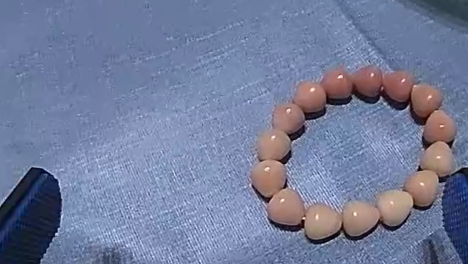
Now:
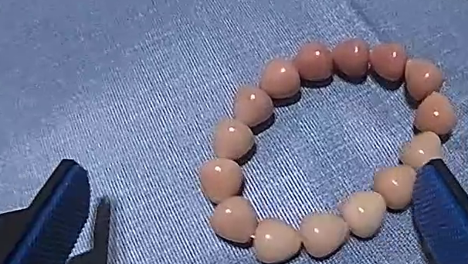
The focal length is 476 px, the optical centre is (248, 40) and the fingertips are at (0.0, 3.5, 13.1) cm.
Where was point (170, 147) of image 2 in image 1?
[219, 152]
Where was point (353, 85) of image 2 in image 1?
[368, 103]
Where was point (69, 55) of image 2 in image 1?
[120, 73]
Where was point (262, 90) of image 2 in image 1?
[296, 105]
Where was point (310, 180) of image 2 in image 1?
[335, 178]
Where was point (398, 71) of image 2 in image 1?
[406, 93]
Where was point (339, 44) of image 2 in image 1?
[357, 70]
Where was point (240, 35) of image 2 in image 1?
[274, 60]
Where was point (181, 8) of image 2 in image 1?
[220, 35]
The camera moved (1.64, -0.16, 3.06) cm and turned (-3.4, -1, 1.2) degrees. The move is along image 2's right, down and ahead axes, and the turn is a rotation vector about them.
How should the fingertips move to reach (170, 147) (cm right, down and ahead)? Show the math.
Same point in image 1: (219, 152)
Lens distortion: small
Without the rotation = (219, 152) rotated by (3.4, 1, -1.2) degrees = (230, 123)
Parallax in x = 230 - 170 = 60 px
Pixels from centre = 230 - 248 = -18 px
Depth = (focal length * move right - pixels from centre * move ahead) / parallax = (476 * 1.64 - (-18) * 3.06) / 60 = (780.64 - (-55.08)) / 60 = 835.72 / 60 = 13.9 cm
Right of the camera = (x - centre x) * depth / focal length = (170 - 248) * 13.9 / 476 = -2.3 cm
Down from the camera = (y - centre y) * depth / focal length = (147 - 40) * 13.9 / 476 = 3.1 cm
Offset = (right, down, depth) - fingertips = (-2.3, 3.1, 13.9) - (0.0, 3.5, 13.1) = (-2.3, -0.4, 0.8) cm
Between the fingers? maybe
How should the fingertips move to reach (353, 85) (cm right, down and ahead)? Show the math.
Same point in image 1: (368, 103)
Lens distortion: too large to triangulate
Estimated depth: about 14.7 cm
Right of the camera = (x - centre x) * depth / focal length = (353 - 248) * 14.7 / 476 = 3.2 cm
Down from the camera = (y - centre y) * depth / focal length = (85 - 40) * 14.7 / 476 = 1.4 cm
Offset = (right, down, depth) - fingertips = (3.2, 1.4, 14.7) - (0.0, 3.5, 13.1) = (3.2, -2.1, 1.6) cm
Between the fingers? no
